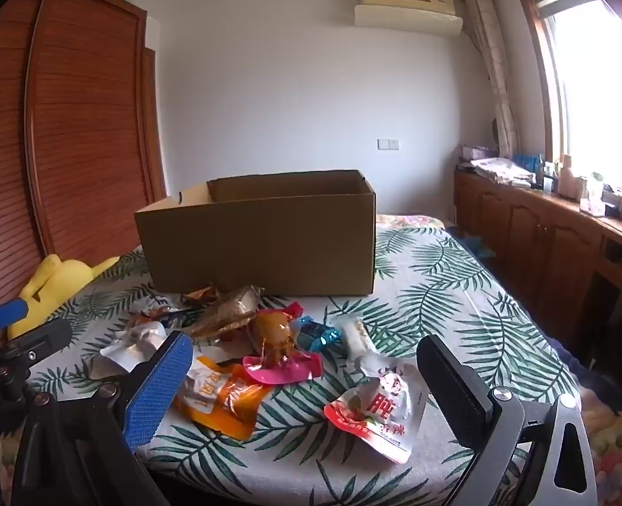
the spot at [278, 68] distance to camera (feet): 5.8
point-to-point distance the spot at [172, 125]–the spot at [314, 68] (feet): 4.2
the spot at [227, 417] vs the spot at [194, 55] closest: spot at [227, 417]
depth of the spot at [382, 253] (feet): 1.4
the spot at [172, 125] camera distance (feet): 6.4
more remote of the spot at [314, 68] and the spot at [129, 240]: spot at [314, 68]
